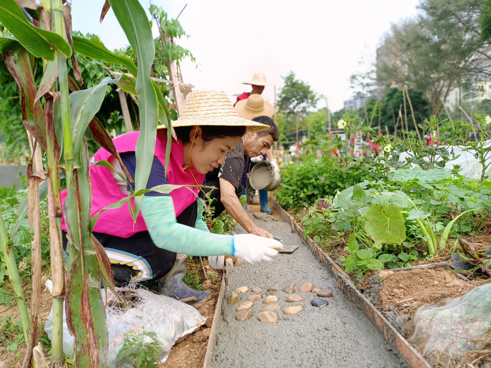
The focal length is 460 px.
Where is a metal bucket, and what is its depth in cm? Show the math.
Position in the image: (264, 176)
Edges: (250, 172), (280, 181)
Size in the image = √((280 − 250)² + (181 − 172)²) = 31 px
Physical size ≈ 24.7 cm
Distance from the camera = focal length × physical size / size in the image = 460 × 24.7 / 31 = 366.5 cm
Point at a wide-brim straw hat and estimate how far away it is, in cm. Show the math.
Position in the image: (212, 112)
Edges: (184, 106), (268, 125)
Size in the image = √((268 − 184)² + (125 − 106)²) = 86 px
Physical size ≈ 31.1 cm
Distance from the camera = focal length × physical size / size in the image = 460 × 31.1 / 86 = 166.3 cm
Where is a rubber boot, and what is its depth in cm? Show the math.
Position in the image: (177, 283)
Edges: (170, 270), (194, 303)
Size in the image = √((194 − 170)² + (303 − 270)²) = 41 px
Physical size ≈ 16.1 cm
Distance from the camera = focal length × physical size / size in the image = 460 × 16.1 / 41 = 180.6 cm
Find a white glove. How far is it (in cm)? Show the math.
Position in the image: (255, 248)
Edges: (233, 246), (281, 249)
Size in the image = √((281 − 233)² + (249 − 246)²) = 48 px
Physical size ≈ 14.0 cm
Distance from the camera = focal length × physical size / size in the image = 460 × 14.0 / 48 = 134.2 cm
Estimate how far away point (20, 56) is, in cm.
121.4
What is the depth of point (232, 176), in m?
2.200
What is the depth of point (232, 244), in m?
1.338
